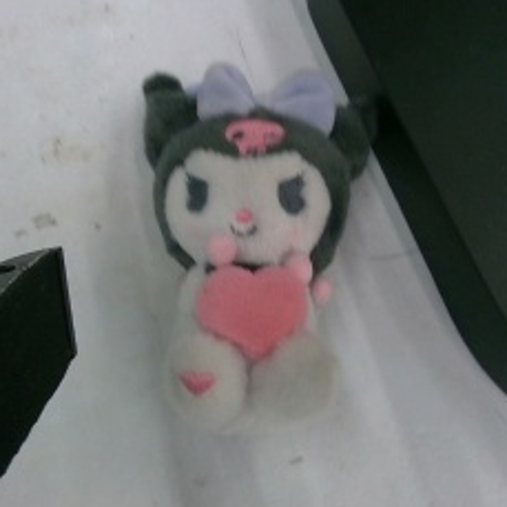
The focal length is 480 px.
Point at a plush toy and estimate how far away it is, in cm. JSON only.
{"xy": [255, 160], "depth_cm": 14.3}
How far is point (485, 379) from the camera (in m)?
0.177
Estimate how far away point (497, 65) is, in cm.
22.6
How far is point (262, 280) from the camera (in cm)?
12.8
